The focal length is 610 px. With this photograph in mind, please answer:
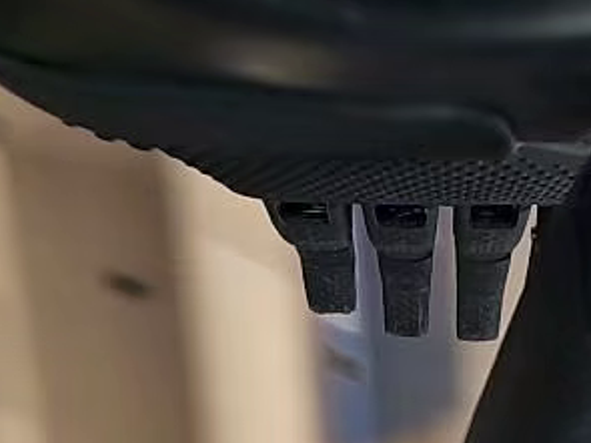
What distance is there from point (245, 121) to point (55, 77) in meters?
0.02

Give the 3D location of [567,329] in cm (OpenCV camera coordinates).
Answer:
(2.8, 1.1, 5.8)

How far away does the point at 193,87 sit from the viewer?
67 millimetres

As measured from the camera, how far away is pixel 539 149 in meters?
0.07

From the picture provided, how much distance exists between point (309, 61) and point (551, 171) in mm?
39

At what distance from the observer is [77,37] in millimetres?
65

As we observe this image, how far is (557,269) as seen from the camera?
0.201 feet

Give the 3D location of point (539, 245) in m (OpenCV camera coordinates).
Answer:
(0.028, 0.002, 0.066)

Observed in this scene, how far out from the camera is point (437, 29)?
0.05 metres

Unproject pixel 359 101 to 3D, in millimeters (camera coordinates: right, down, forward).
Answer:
(6, -12, 63)

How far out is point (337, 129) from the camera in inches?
2.64

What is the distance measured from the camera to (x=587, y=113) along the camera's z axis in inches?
2.31

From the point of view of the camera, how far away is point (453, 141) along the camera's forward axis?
6.5 cm

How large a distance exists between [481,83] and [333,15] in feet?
0.05

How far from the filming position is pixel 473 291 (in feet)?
0.52
